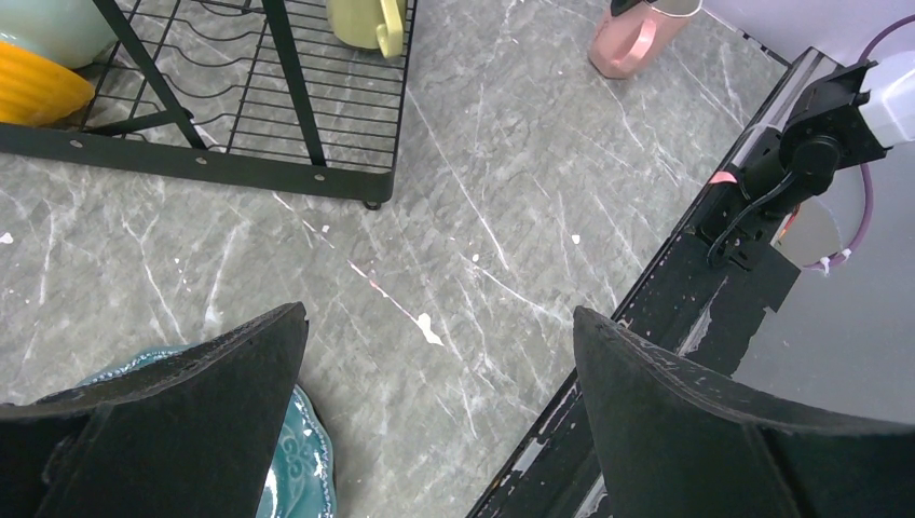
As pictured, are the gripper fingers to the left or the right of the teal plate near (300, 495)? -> Right.
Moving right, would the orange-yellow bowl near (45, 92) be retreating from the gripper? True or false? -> False.
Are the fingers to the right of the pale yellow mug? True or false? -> True.
